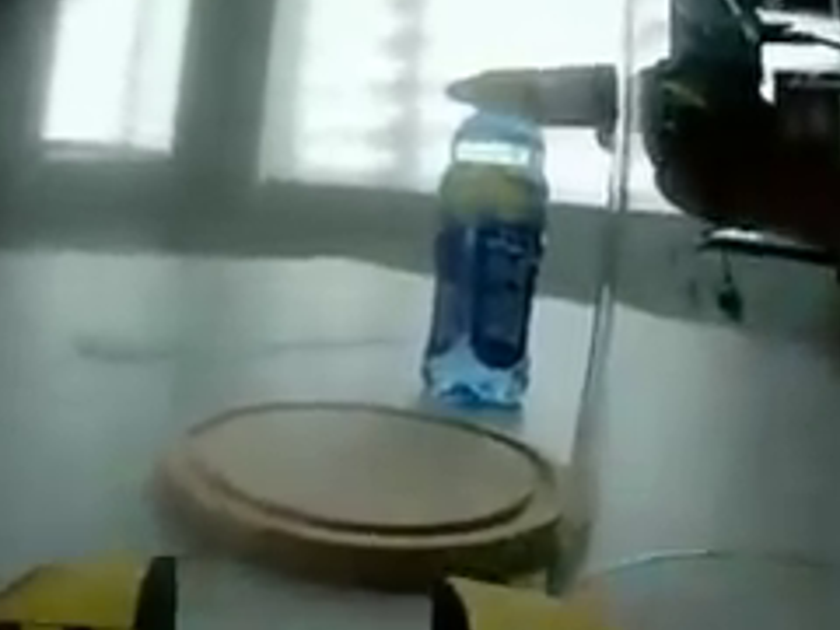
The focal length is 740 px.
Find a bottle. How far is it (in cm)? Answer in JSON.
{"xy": [491, 239], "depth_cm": 45.3}
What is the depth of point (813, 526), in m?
0.283
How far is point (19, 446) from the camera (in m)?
0.347
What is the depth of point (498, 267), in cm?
45.5
